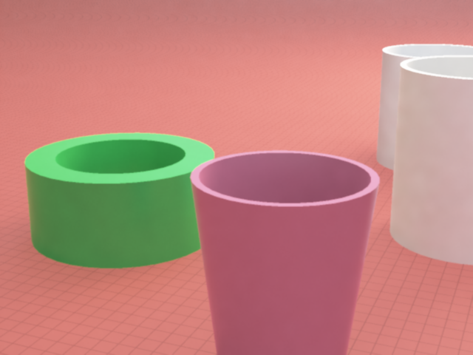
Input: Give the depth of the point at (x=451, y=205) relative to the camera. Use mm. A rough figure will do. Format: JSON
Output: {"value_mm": 400}
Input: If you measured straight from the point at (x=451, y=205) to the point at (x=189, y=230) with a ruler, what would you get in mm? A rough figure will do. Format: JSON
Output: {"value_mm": 143}
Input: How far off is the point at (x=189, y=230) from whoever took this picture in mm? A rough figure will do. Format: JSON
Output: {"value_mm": 415}
